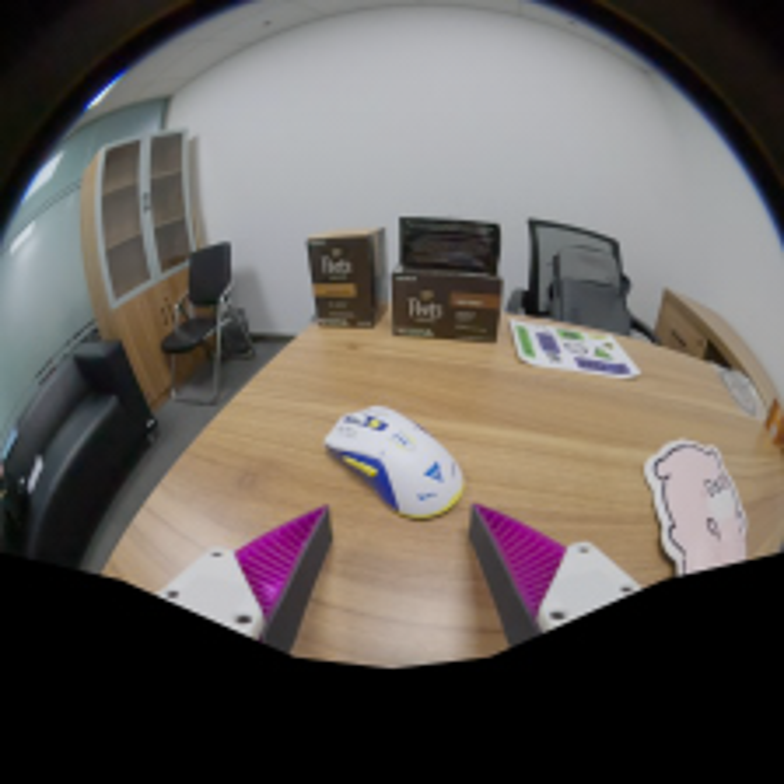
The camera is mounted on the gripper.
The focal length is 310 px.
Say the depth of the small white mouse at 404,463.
Roughly 21.5 centimeters.
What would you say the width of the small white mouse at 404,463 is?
My estimate is 5.6 centimeters.
